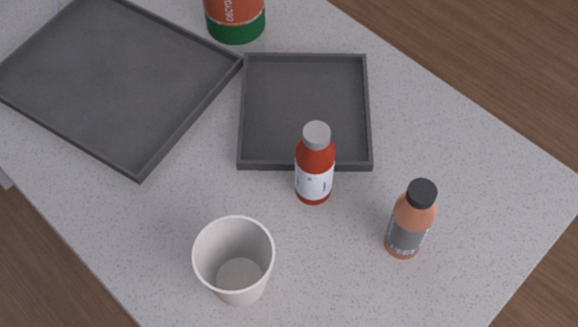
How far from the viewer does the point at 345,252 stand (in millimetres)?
703

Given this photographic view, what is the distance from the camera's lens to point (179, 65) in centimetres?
84.4

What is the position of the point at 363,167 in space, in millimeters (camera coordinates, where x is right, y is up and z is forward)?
(95, -5, 750)

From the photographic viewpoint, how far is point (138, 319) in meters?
0.66

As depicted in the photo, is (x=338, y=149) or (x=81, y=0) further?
(x=81, y=0)

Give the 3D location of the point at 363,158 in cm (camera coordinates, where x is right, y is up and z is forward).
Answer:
(9.7, 0.7, 76.5)

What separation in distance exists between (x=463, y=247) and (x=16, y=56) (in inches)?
25.85

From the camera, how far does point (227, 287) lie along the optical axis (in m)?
0.68

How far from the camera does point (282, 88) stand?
823 mm

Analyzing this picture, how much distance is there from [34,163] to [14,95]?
117 mm

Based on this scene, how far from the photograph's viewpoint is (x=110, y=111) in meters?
0.80

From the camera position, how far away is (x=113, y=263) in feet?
2.29

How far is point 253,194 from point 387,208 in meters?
0.17

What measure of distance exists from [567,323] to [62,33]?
3.867 ft

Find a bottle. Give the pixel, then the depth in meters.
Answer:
[314,164], 0.653 meters

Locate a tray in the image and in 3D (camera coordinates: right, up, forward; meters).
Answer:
[113,80], at (-0.244, 0.115, 0.831)

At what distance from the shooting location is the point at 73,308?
1.34m

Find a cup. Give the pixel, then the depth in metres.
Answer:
(234, 259), 0.695 metres
